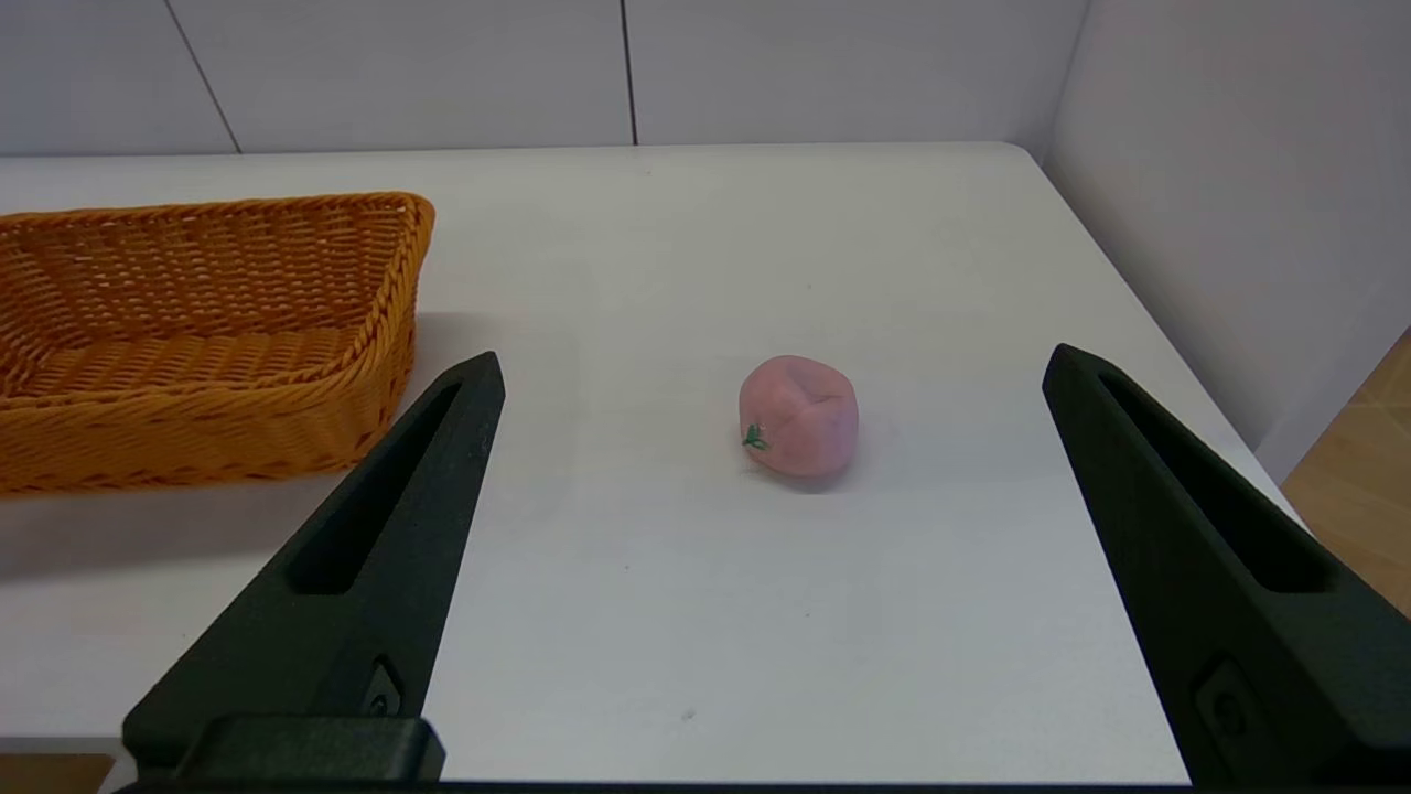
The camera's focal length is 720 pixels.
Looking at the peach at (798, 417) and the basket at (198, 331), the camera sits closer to the peach.
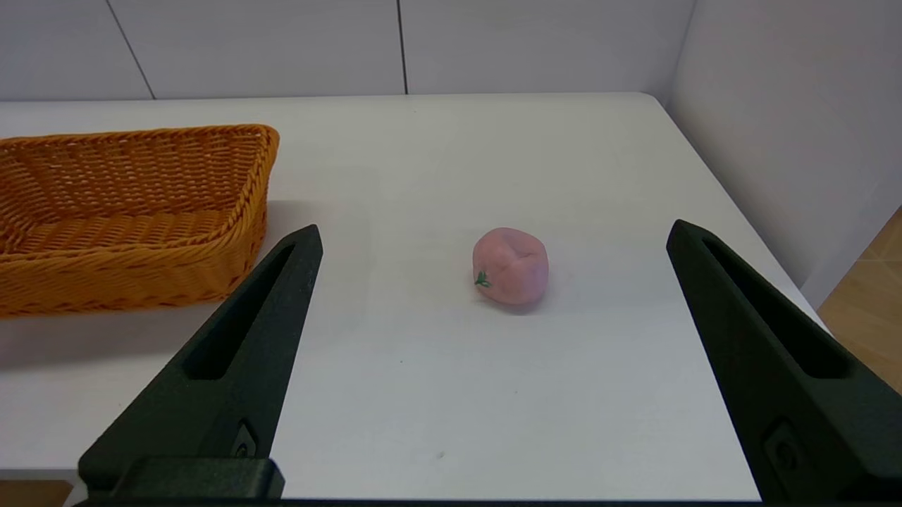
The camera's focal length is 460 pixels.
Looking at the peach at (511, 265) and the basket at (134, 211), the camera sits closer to the peach.
